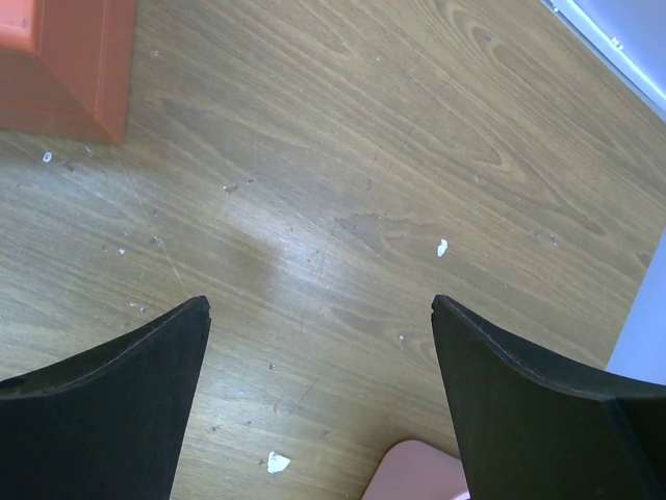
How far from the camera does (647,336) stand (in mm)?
403

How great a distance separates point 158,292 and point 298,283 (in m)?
0.089

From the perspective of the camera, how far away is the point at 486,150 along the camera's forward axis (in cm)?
32.6

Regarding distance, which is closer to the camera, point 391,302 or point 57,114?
point 57,114

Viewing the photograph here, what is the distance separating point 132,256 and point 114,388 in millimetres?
178

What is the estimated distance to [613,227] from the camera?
38.1cm

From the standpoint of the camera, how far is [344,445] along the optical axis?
11.92 inches

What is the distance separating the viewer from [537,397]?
7.2 centimetres

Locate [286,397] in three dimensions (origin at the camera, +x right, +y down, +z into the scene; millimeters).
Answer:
(-34, 101, 285)

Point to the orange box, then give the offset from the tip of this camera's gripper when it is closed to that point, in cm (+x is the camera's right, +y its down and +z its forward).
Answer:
(73,63), offset (-8.1, -8.2, -1.5)

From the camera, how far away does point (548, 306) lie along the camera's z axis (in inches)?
14.19

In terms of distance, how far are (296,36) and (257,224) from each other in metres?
0.127

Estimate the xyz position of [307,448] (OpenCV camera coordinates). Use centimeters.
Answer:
(-2.0, 14.1, 29.3)

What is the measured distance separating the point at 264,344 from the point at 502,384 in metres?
0.210

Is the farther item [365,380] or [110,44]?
[365,380]

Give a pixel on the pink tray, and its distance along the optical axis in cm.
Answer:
[411, 474], 28.4 cm

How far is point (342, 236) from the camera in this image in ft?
0.952

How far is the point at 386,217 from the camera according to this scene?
0.301 m
